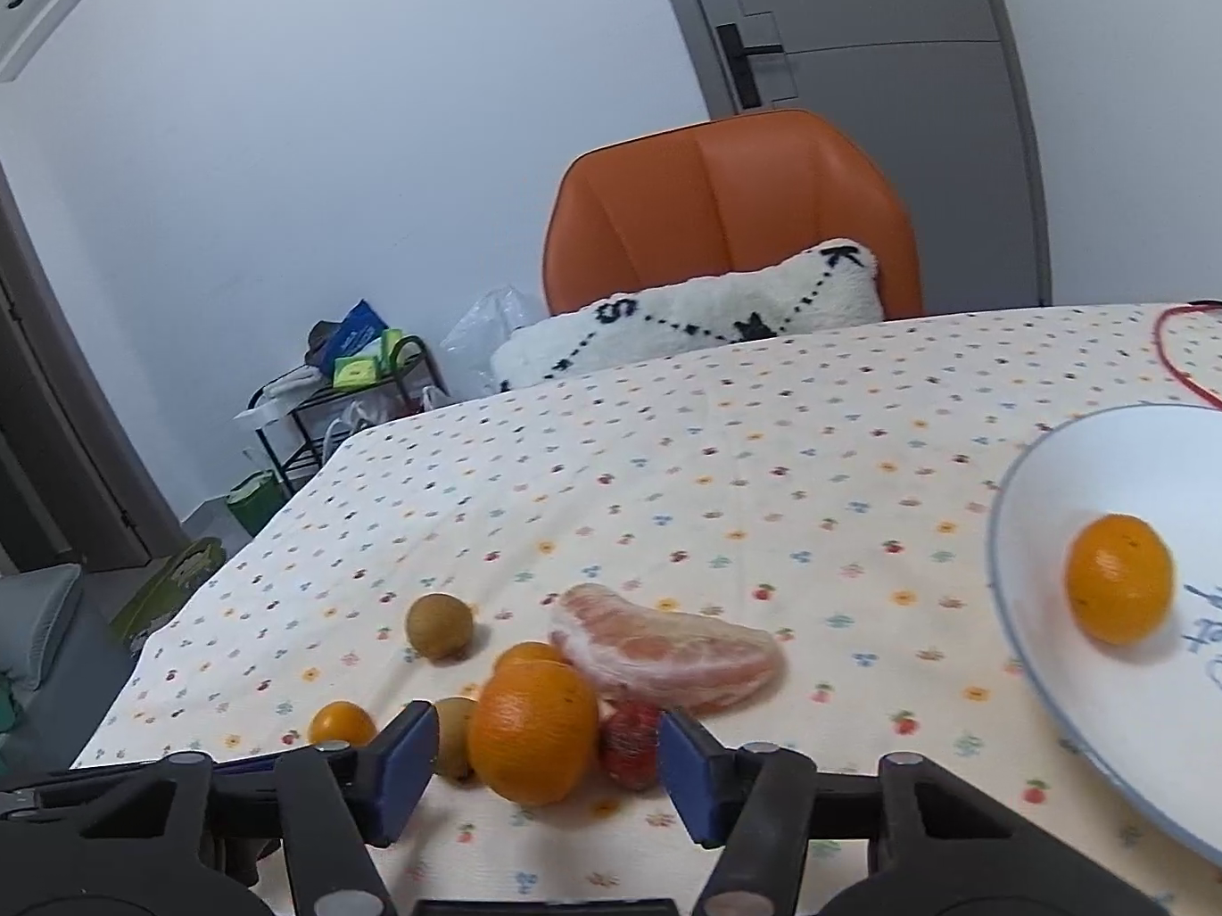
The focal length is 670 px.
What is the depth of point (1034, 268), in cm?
135.4
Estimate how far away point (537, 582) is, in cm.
29.2
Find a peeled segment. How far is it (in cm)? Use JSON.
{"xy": [693, 663], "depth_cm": 19.9}
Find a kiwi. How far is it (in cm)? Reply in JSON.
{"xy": [440, 623], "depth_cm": 26.2}
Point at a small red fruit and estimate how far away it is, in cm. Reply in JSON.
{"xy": [628, 735], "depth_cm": 18.5}
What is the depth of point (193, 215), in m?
1.857
